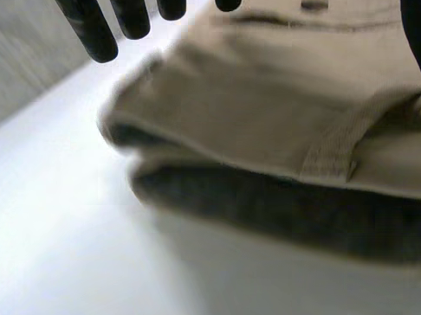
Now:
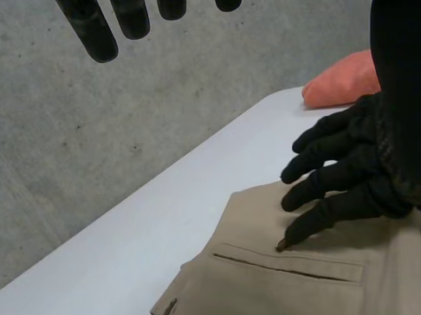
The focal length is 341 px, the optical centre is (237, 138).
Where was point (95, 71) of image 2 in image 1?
out of view
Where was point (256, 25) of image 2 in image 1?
out of view
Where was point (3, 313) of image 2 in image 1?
out of view
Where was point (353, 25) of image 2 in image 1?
out of view
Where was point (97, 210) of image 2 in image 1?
[81, 57]
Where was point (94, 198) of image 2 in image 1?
[77, 44]
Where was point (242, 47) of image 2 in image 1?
out of view
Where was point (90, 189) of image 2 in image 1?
[70, 33]
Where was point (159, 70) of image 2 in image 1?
out of view
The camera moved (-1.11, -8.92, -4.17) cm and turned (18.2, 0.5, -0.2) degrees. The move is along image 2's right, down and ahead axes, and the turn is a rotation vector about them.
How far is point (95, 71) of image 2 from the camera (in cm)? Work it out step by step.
In image 1: out of view, so can't triangulate
Estimated depth ≈ 65.6 cm
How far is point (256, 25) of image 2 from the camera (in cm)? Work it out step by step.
In image 1: out of view, so can't triangulate
Estimated depth ≈ 94.9 cm
